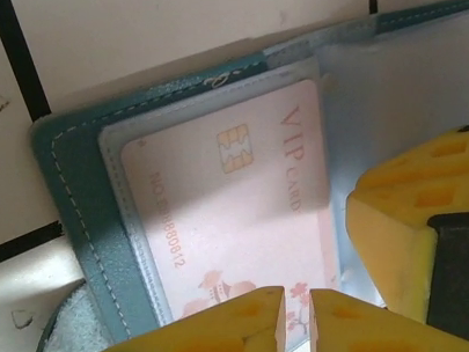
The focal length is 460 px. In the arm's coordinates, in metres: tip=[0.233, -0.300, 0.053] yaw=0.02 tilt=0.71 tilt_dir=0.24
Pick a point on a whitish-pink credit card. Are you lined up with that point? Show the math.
Whitish-pink credit card: pixel (231, 199)
Going straight down, the gripper lands at: (211, 242)
Error right in the image ~ 0.006 m
Error up in the image ~ 0.011 m
Image right, in the arm's axes = (cos(yaw), sin(yaw)) = (cos(0.02), sin(0.02)) = (1.000, 0.020)
Image up, in the arm's axes = (-sin(yaw), cos(yaw)) = (-0.020, 1.000)
Move = error right * image right + error up * image up = 0.006 * (1.000, 0.020) + 0.011 * (-0.020, 1.000) = (0.006, 0.011) m
Goal = tip + move = (0.233, -0.300) + (0.006, 0.011) = (0.239, -0.289) m
Distance to move = sqrt(0.006**2 + 0.011**2) = 0.013 m
Lined up (within 0.02 m)? 0.013 < 0.02, so yes
